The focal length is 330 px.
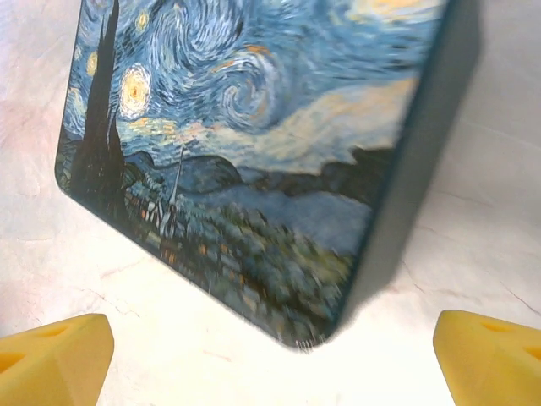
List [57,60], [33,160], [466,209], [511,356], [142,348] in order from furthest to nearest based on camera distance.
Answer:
1. [33,160]
2. [57,60]
3. [142,348]
4. [466,209]
5. [511,356]

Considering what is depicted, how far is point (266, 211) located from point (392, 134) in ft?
0.138

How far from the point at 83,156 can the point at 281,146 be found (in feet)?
0.381

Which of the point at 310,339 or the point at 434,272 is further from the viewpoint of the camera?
the point at 434,272

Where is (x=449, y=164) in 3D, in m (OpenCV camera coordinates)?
(0.078, -0.017, 0.140)

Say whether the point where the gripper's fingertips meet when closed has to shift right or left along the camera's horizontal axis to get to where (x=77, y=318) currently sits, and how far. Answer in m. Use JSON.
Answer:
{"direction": "left", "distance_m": 0.052}

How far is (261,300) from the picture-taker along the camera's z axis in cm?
10.3

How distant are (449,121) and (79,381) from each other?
15.8 cm

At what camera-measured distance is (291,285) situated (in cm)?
9.7

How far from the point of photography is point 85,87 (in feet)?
0.537

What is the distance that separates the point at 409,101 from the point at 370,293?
10.6cm

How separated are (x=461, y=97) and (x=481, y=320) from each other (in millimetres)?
97

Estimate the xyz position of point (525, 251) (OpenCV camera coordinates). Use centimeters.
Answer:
(9.9, 1.8, 12.6)

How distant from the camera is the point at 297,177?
0.315 feet

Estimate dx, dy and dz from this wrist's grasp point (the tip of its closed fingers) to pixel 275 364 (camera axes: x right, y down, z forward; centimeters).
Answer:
(0.3, 5.6, 9.6)

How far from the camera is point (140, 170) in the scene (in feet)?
0.451

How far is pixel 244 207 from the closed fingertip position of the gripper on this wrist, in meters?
0.038

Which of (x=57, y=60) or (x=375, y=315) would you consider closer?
(x=375, y=315)

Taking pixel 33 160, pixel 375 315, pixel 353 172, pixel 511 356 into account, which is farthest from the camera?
pixel 33 160

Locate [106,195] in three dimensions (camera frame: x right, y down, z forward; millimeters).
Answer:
(-73, -4, 152)

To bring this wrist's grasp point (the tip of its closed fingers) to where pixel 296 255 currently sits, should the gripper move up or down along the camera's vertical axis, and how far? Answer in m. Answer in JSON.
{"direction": "up", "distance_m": 0.020}

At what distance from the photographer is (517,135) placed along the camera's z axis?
0.127 meters

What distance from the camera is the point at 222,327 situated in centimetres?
21.1

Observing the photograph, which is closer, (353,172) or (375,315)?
(353,172)

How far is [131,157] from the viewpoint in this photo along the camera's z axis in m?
0.142

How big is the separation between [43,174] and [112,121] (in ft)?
0.869

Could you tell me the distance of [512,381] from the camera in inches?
2.58
